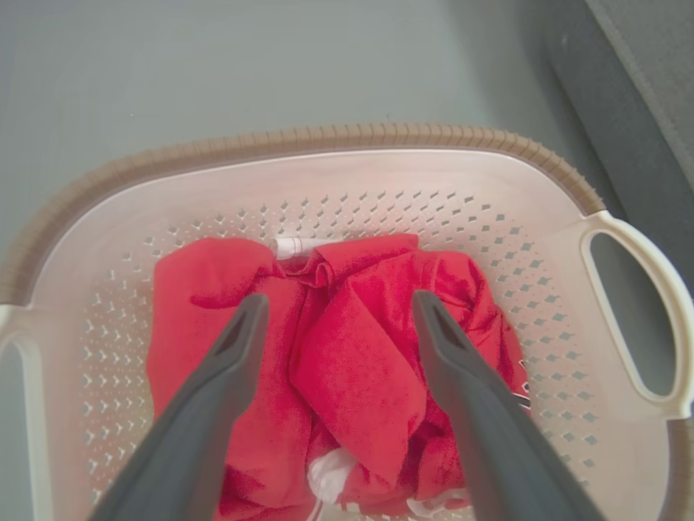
The surface at [532, 204] — depth, in m?
=> 0.222 metres
Less than 0.5 metres between the lens and the surface at [335, 141]?
=> yep
which one closer to camera, the surface at [166, 183] or the surface at [116, 35]?
=> the surface at [166, 183]
what is distance of the surface at [415, 42] to the camera
Give it in m.
=> 0.465 metres
